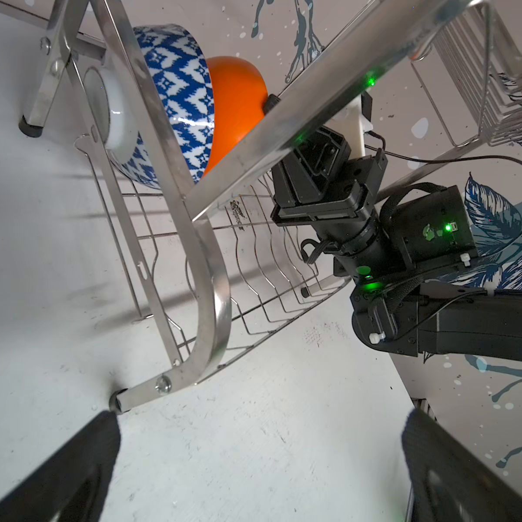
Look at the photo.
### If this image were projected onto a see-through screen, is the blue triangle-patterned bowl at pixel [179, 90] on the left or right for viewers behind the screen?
right

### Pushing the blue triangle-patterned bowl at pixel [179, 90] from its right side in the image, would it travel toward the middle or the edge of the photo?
the edge

